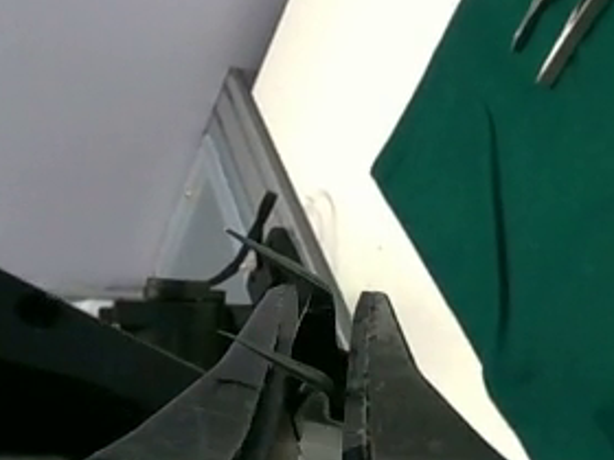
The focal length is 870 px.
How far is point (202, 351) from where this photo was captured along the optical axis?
560 mm

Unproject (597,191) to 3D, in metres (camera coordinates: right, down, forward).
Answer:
(0.136, -0.018, 0.394)

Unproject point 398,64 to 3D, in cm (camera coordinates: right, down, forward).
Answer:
(6.0, -10.8, 55.8)

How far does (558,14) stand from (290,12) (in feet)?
1.064

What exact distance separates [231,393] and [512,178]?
37.2 cm

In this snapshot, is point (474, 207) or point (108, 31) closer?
point (474, 207)

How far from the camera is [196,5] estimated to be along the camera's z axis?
75.4cm

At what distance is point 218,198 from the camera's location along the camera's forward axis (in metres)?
0.809

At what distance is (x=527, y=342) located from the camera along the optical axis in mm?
429

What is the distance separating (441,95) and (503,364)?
0.165m

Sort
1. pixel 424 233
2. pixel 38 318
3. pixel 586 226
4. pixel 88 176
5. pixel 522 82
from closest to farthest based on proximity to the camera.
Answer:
pixel 38 318
pixel 586 226
pixel 522 82
pixel 424 233
pixel 88 176

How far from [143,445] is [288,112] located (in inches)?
24.67

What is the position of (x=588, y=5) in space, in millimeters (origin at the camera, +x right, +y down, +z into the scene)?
(133, -107, 397)

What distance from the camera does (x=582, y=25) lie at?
404 millimetres

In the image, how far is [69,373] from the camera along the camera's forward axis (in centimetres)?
17.9

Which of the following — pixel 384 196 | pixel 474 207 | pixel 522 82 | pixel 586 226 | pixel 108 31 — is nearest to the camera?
pixel 586 226

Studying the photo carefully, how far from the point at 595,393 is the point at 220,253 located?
0.463 m

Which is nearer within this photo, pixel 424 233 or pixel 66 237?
pixel 424 233

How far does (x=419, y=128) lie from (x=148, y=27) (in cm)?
32.9

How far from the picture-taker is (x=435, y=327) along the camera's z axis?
50.4 centimetres

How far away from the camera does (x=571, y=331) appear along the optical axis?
0.403 metres

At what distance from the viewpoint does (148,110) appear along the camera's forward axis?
817mm

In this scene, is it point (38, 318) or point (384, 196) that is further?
point (384, 196)
